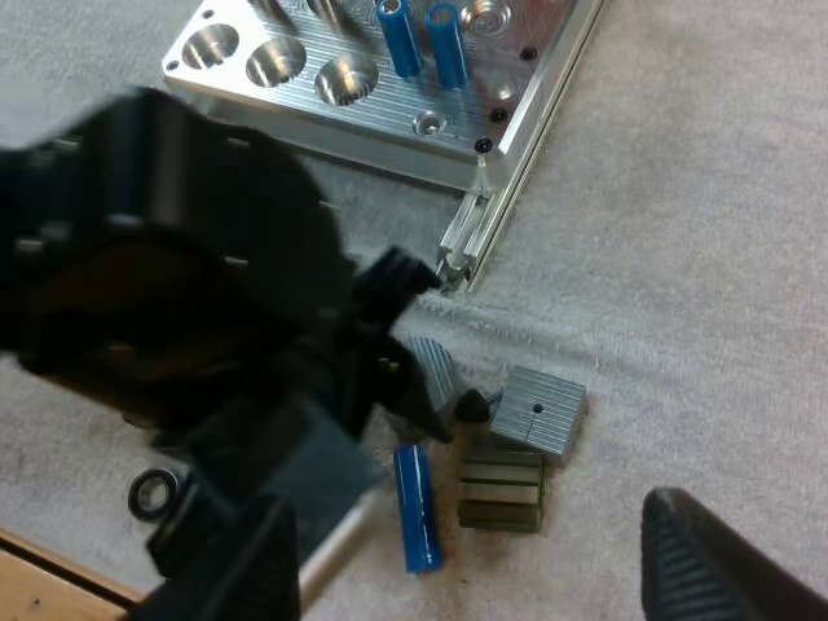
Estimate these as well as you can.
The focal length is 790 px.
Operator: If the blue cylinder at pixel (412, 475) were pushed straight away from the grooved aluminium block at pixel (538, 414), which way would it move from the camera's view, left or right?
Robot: left
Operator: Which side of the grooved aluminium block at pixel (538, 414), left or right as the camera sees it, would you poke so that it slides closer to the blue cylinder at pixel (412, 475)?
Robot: right
